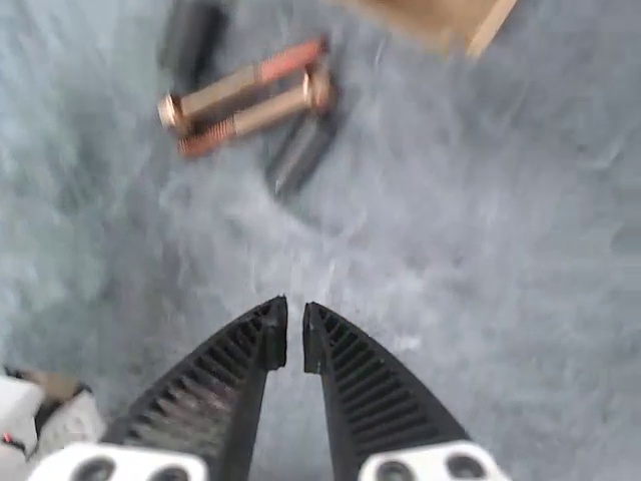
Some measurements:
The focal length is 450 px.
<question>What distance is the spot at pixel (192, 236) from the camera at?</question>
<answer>about 226 mm</answer>
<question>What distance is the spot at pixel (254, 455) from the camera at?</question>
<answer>about 269 mm</answer>
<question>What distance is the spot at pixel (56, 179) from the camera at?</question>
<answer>about 218 mm</answer>
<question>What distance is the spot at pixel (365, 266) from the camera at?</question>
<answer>about 228 mm</answer>
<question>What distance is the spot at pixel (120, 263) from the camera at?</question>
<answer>about 231 mm</answer>
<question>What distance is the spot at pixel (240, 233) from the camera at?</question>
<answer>about 225 mm</answer>
